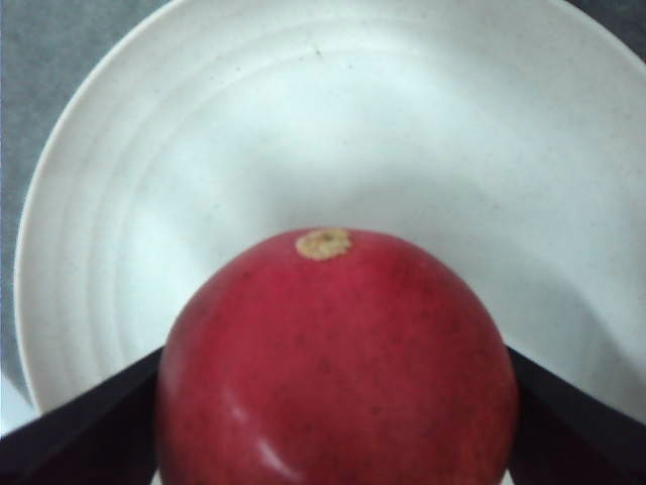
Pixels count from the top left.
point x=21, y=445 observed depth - 7.3 cm.
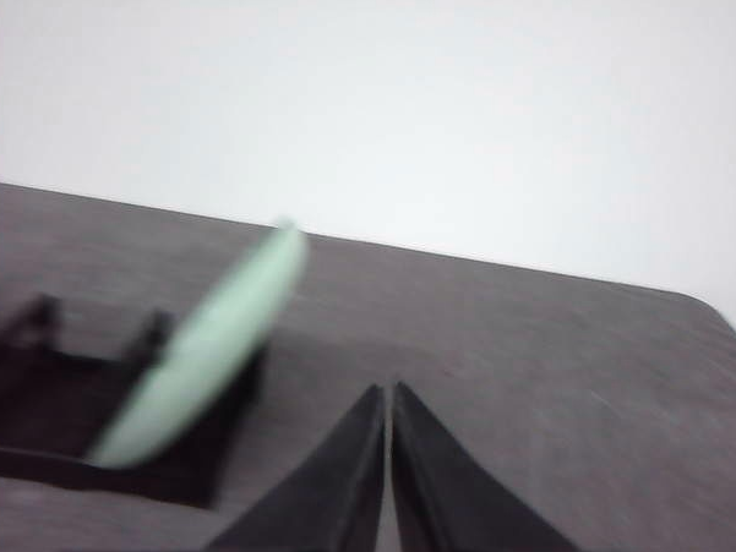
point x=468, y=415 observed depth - 48.2 cm.
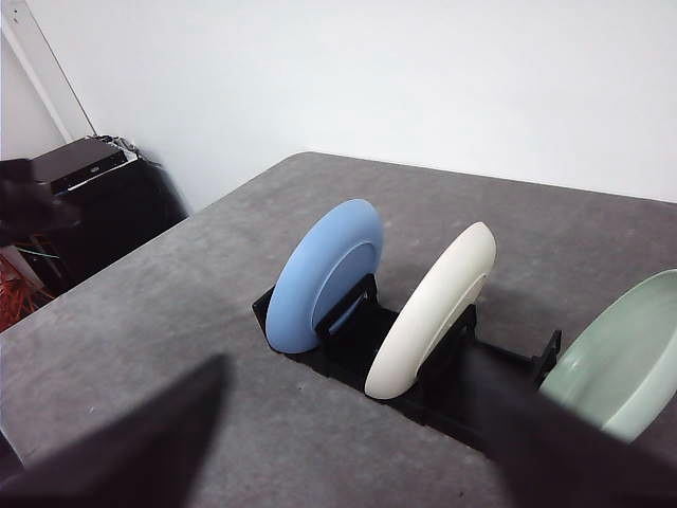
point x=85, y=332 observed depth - 74.9 cm.
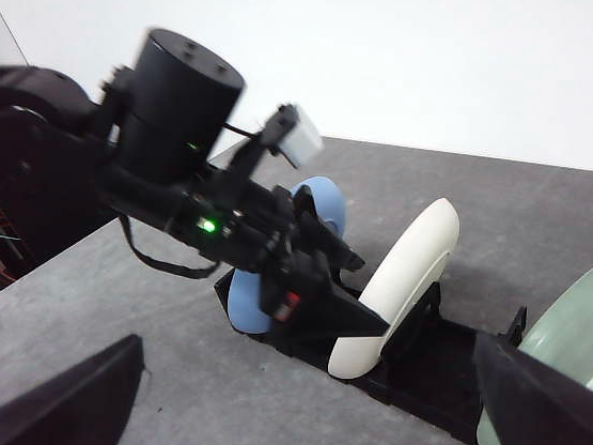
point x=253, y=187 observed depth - 34.8 cm.
